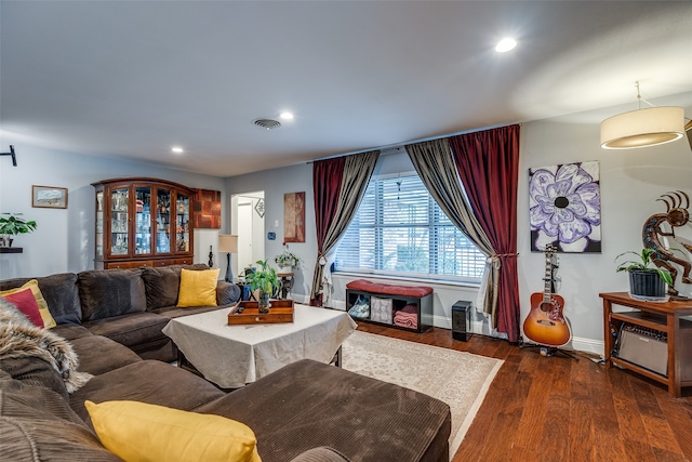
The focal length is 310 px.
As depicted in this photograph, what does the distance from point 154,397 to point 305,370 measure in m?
0.71

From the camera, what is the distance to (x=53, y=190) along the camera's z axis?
14.0 feet

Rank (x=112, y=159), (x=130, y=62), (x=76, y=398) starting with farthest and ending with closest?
(x=112, y=159), (x=130, y=62), (x=76, y=398)

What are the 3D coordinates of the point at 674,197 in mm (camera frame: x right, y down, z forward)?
(2857, -292, 2738)

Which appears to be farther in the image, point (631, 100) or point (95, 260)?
point (95, 260)

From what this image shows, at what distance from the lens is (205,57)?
2.10 m

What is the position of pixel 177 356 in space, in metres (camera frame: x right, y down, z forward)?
(-1.48, 1.11, 2.78)

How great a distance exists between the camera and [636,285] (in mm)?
2549

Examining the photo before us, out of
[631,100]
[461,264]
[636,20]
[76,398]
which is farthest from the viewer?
[461,264]

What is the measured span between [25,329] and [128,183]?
3.84 metres

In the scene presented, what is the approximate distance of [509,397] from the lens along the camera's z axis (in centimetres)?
226

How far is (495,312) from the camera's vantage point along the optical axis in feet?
11.3

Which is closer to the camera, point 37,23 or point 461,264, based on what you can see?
point 37,23

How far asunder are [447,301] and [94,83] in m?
4.09

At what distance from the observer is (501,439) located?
5.93ft

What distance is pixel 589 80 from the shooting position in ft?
8.04

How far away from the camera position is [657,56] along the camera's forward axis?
6.98 ft

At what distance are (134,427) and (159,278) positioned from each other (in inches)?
117

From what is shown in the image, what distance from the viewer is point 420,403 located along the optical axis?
1.36 m

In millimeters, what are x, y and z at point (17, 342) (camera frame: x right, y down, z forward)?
(-1363, 463, 1307)

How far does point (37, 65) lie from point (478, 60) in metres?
3.03

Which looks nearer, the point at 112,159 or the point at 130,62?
the point at 130,62

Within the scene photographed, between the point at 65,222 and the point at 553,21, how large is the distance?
5835 millimetres
